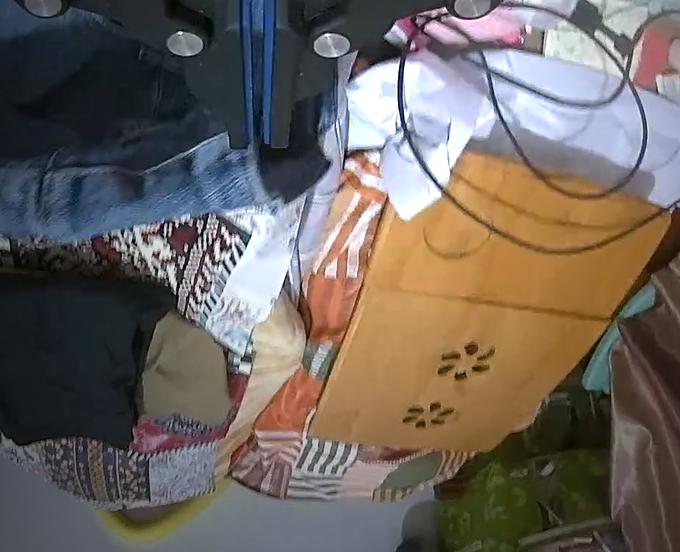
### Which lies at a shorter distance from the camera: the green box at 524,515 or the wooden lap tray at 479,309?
The wooden lap tray.

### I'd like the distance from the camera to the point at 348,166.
42.8 centimeters.

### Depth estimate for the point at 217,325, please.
40.5 centimeters.

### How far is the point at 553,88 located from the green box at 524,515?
112.0 centimeters.

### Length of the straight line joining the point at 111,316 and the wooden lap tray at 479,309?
37.6 centimeters.

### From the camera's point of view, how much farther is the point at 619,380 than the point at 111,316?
83.4 centimeters.

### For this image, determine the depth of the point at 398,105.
33.3 centimeters.

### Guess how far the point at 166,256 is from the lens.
35.5 centimeters.

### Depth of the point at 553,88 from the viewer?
40.5 centimeters.

